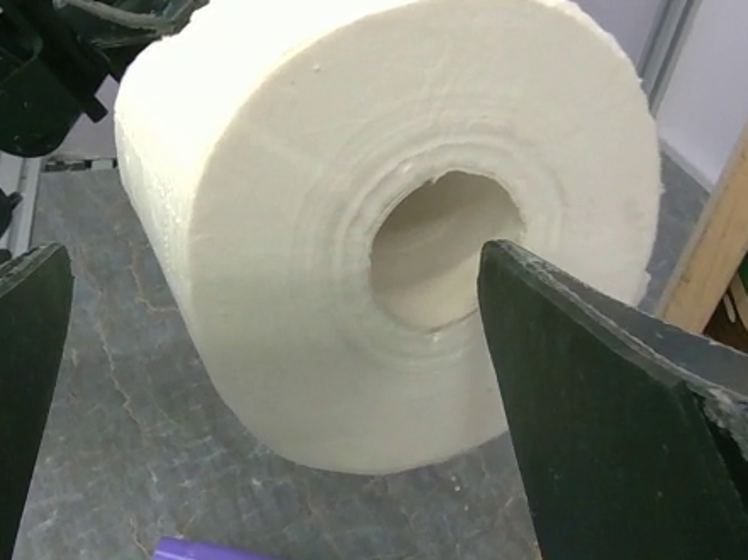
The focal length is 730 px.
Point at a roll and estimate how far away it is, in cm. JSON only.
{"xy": [382, 117], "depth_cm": 13.3}
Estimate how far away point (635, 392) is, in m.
0.08
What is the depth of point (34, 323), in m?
0.13
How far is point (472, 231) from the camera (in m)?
0.16
